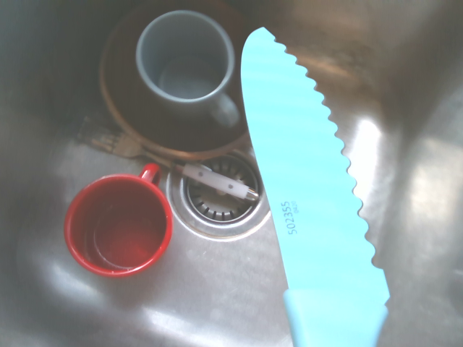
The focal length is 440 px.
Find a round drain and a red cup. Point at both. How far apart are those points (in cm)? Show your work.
Round drain: pixel (221, 199), depth ≈ 47.9 cm
Red cup: pixel (119, 224), depth ≈ 44.9 cm
Gap in the image plane ≈ 10.5 cm
Depth gap = 47.9 − 44.9 = 3.0 cm
Straight-line distance = √(gap in the image plane² + depth gap²) = √(10.5² + 3.0²) = 10.9 cm
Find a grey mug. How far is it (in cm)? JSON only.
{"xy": [186, 58], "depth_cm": 46.5}
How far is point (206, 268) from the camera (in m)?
0.446
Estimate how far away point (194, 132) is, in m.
0.446
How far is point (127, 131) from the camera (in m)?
0.435
